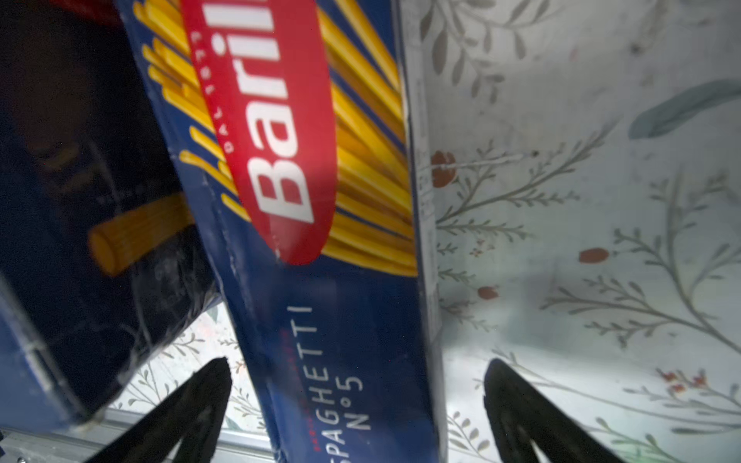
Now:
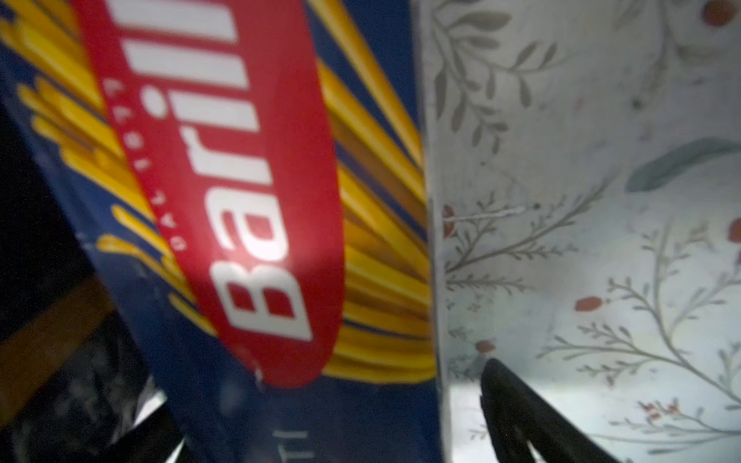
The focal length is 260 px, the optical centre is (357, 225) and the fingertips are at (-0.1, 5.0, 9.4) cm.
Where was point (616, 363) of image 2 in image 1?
[628, 322]
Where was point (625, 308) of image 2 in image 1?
[635, 262]
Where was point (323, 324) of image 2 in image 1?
[321, 209]
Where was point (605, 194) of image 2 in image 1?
[606, 140]
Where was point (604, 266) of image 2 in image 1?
[609, 216]
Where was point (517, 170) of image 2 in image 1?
[515, 118]
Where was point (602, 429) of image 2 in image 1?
[615, 396]
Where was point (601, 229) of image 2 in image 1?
[603, 177]
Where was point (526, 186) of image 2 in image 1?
[525, 134]
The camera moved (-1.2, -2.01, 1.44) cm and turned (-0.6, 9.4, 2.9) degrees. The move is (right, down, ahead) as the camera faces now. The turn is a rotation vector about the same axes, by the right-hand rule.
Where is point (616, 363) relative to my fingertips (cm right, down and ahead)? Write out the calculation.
Match in image 1: (628, 322)
Lens distortion: small
With the camera's turn undone = (628, 322) rotated by (0.6, -9.4, -2.9) degrees = (554, 295)
Disparity in y = 295 - 363 = -68 px
Pixels from centre = 295 - 225 = 70 px
Depth = (focal length · move down - pixels from centre · move ahead) / disparity = (260 · (-2.01) - 70 · 1.44) / (-68) = (-522.6 - 100.8) / (-68) = -623.4 / (-68) = 9.2 cm
Right of the camera ≈ 9.2 cm
Down from the camera ≈ 4.6 cm
Offset = (right, down, depth) - fingertips = (9.2, 4.6, 9.2) - (-0.1, 5.0, 9.4) = (9.3, -0.4, -0.2) cm
Between the fingers? no
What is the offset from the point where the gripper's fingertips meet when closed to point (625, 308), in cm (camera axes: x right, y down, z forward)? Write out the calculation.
Match in image 1: (635, 262)
Lens distortion: small
With the camera's turn undone = (635, 262) rotated by (0.6, -9.4, -2.9) degrees = (558, 243)
Disparity in x = 558 - 625 = -67 px
Pixels from centre = 558 - 357 = 201 px
Depth = (focal length · move right - pixels from centre · move ahead) / disparity = (260 · (-1.2) - 201 · 1.44) / (-67) = (-312 - 289.44) / (-67) = -601.44 / (-67) = 9.0 cm
Right of the camera ≈ 9.3 cm
Down from the camera ≈ 2.7 cm
Offset = (right, down, depth) - fingertips = (9.3, 2.7, 9.0) - (-0.1, 5.0, 9.4) = (9.4, -2.3, -0.4) cm
Between the fingers? no
